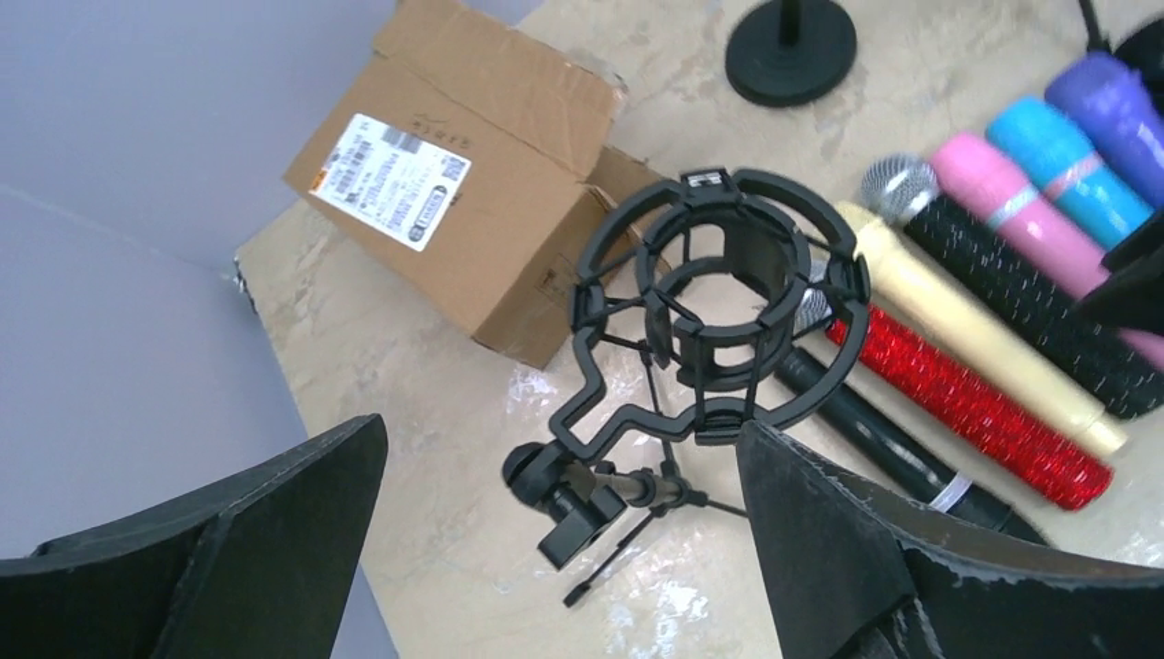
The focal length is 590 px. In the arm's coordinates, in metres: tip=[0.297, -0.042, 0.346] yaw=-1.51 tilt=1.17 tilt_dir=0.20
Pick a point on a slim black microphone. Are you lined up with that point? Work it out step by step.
Slim black microphone: pixel (923, 474)
Spot straight below the gripper: (600, 446)
Offset right in the picture: about 0.138 m
Offset up in the picture: about 0.009 m (measured parallel to the ground, though from here the point appears below the landing spot)
Picture right, in the arm's axes = (cos(yaw), sin(yaw)) = (cos(-1.51), sin(-1.51)) = (0.061, -0.998)
Picture up, in the arm's axes = (-sin(yaw), cos(yaw)) = (0.998, 0.061)
Move = offset right * picture right + offset up * picture up = 0.138 * (0.061, -0.998) + 0.009 * (0.998, 0.061) = (0.017, -0.137) m
Target = tip + move = (0.297, -0.042) + (0.017, -0.137) = (0.314, -0.179) m
Distance to move = sqrt(0.017^2 + (-0.137)^2) = 0.138 m
Lined up (within 0.02 m)? 0.138 >= 0.02, so no
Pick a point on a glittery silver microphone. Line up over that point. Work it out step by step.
Glittery silver microphone: pixel (1085, 349)
Spot straight below the gripper: (600, 446)
Offset right in the picture: about 0.244 m
Offset up in the picture: about 0.084 m
Picture right, in the arm's axes = (cos(yaw), sin(yaw)) = (cos(-1.51), sin(-1.51)) = (0.061, -0.998)
Picture up, in the arm's axes = (-sin(yaw), cos(yaw)) = (0.998, 0.061)
Move = offset right * picture right + offset up * picture up = 0.244 * (0.061, -0.998) + 0.084 * (0.998, 0.061) = (0.099, -0.238) m
Target = tip + move = (0.297, -0.042) + (0.099, -0.238) = (0.396, -0.280) m
Distance to move = sqrt(0.099^2 + (-0.238)^2) = 0.258 m
Lined up before moving (within 0.02 m)? 0.258 >= 0.02, so no
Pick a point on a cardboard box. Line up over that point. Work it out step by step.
Cardboard box: pixel (455, 165)
Spot straight below the gripper: (600, 446)
Offset right in the picture: about -0.158 m
Offset up in the picture: about 0.226 m
Picture right, in the arm's axes = (cos(yaw), sin(yaw)) = (cos(-1.51), sin(-1.51)) = (0.061, -0.998)
Picture up, in the arm's axes = (-sin(yaw), cos(yaw)) = (0.998, 0.061)
Move = offset right * picture right + offset up * picture up = -0.158 * (0.061, -0.998) + 0.226 * (0.998, 0.061) = (0.216, 0.171) m
Target = tip + move = (0.297, -0.042) + (0.216, 0.171) = (0.513, 0.129) m
Distance to move = sqrt(0.216^2 + 0.171^2) = 0.275 m
Lined up before moving (within 0.02 m)? 0.275 >= 0.02, so no
